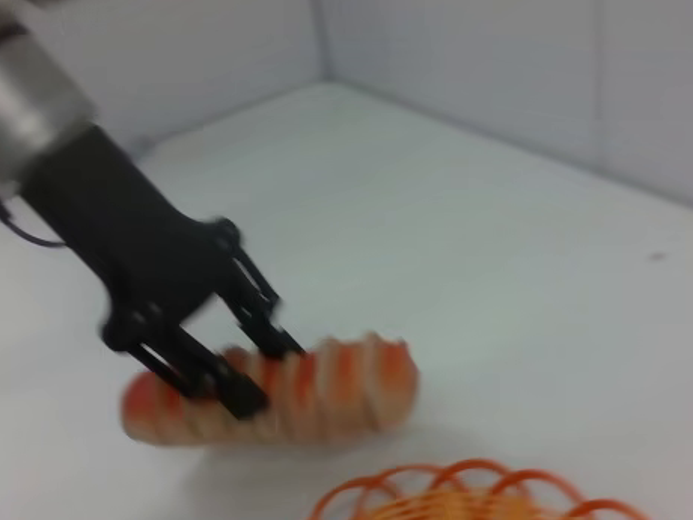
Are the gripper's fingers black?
Yes, the gripper's fingers are black.
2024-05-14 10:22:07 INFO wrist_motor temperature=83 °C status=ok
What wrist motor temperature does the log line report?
83 °C
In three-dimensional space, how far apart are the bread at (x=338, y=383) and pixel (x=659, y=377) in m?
0.165
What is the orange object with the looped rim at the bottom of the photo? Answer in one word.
Basket
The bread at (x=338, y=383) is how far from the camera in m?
0.413
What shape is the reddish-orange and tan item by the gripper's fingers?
It is long and roughly cylindrical.
